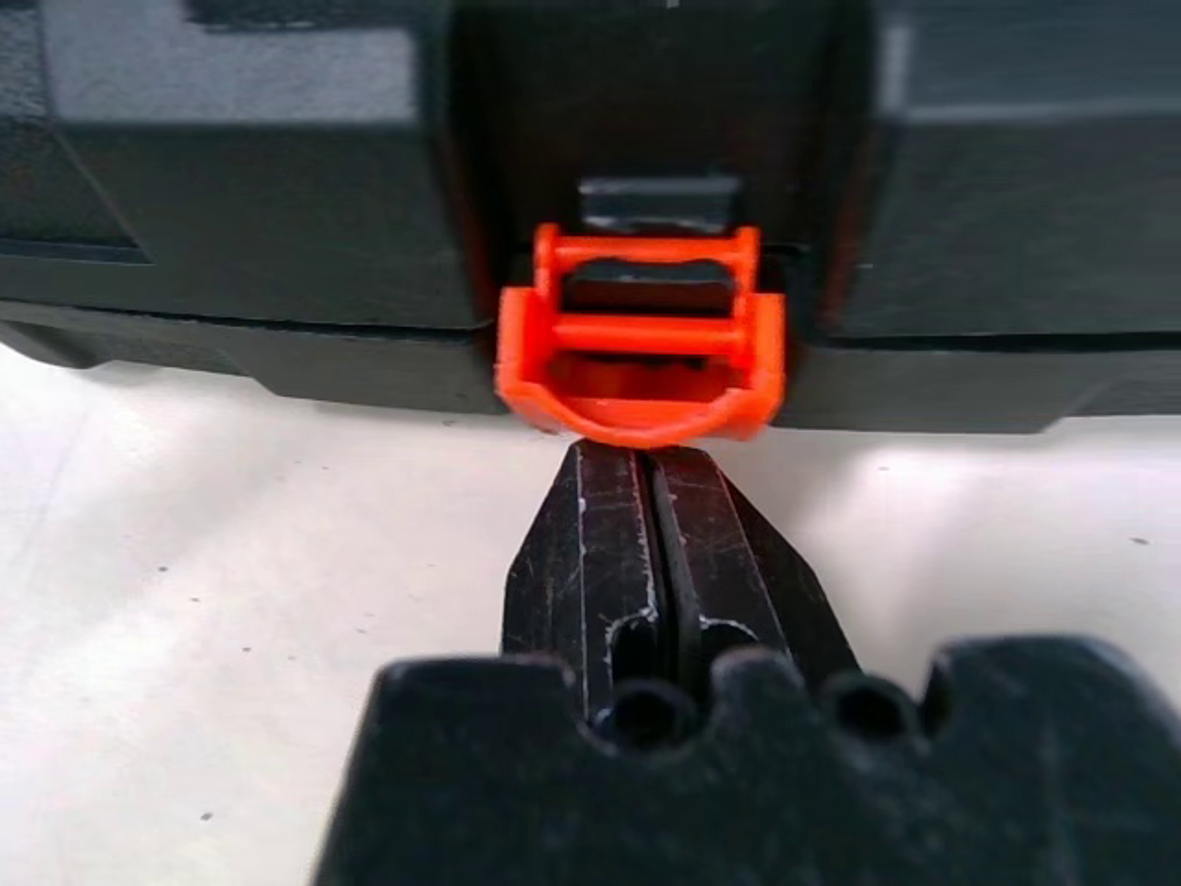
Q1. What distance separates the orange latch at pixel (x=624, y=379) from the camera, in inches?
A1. It's roughly 3.4 inches from the lens.

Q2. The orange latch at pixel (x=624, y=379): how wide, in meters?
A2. I'd put it at 0.029 meters.

